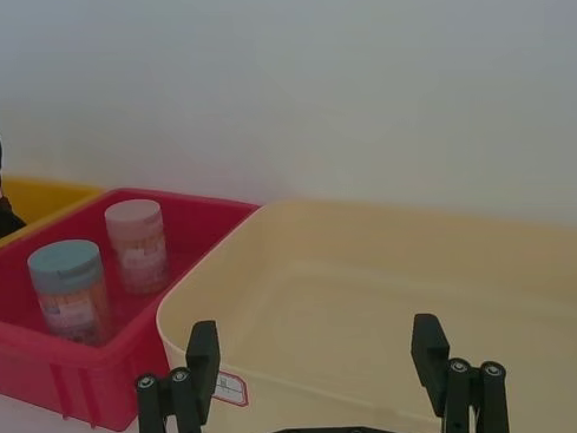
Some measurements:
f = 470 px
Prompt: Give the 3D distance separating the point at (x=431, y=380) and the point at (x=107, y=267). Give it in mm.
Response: 398 mm.

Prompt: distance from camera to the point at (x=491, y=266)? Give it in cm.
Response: 42.0 cm.

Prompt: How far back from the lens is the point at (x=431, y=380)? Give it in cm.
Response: 15.2 cm.

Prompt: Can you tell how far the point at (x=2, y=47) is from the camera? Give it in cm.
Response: 50.7 cm.

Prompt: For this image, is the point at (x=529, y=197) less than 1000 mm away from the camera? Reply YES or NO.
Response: YES.

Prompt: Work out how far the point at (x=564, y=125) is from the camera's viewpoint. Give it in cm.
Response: 36.5 cm.

